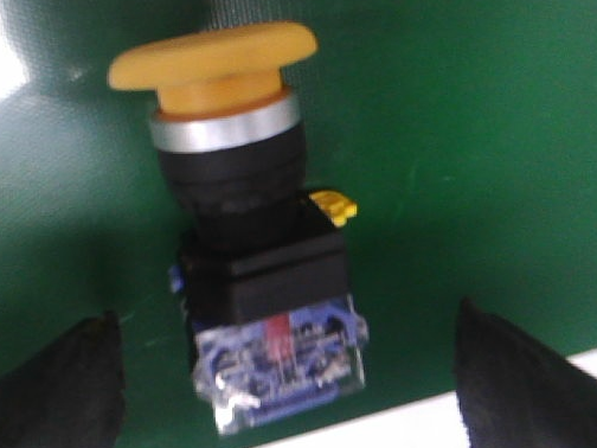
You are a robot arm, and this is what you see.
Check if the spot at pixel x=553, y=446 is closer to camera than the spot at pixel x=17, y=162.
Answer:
yes
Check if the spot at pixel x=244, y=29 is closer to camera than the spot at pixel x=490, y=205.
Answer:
yes
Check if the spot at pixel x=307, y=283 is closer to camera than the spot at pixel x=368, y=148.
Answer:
yes
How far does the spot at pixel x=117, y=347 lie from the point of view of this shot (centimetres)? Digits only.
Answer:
11.2
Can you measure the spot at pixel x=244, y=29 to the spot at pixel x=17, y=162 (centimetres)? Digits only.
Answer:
5.2
